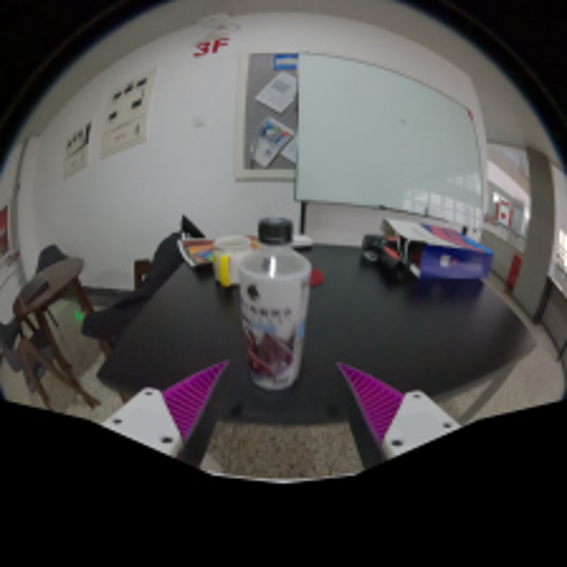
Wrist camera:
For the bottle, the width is 6 cm.
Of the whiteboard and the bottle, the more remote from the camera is the whiteboard.
